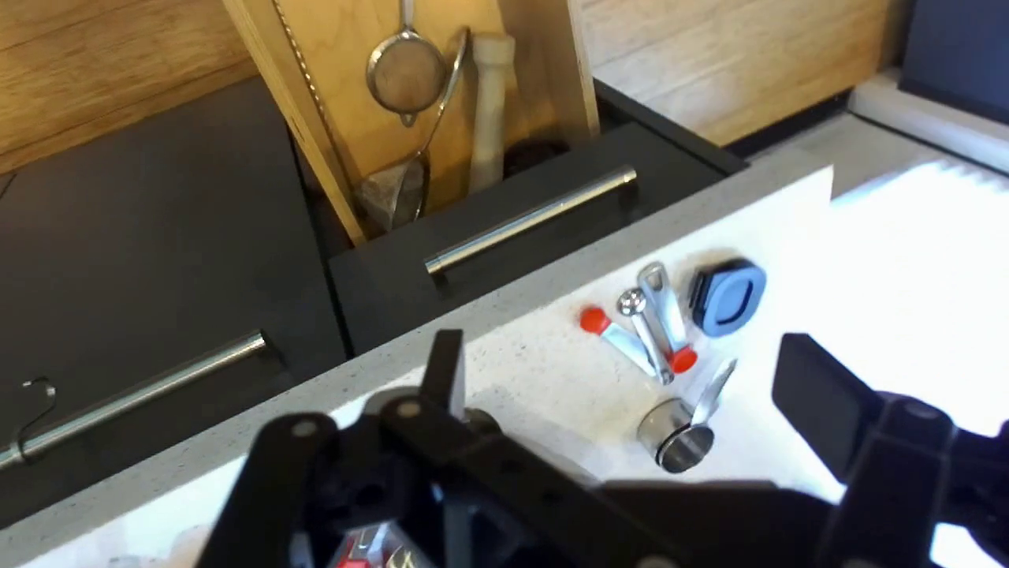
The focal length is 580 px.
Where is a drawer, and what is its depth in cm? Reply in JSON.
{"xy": [390, 297], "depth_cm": 42.1}
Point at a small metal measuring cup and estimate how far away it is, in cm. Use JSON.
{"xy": [674, 432], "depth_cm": 46.0}
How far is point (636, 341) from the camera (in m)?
0.418
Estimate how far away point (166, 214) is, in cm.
57.2
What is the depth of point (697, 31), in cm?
132.4
